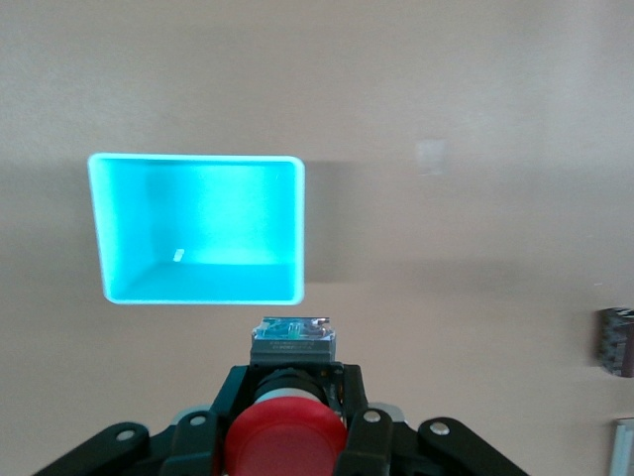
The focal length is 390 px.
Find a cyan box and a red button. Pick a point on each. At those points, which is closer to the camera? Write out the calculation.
Cyan box: pixel (197, 230), depth: about 34.3 cm
Red button: pixel (286, 439), depth: about 11.3 cm
Comparison: 11.3 < 34.3
Closer: red button
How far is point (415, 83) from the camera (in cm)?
31.9
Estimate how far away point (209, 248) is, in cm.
34.8
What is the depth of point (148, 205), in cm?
33.5
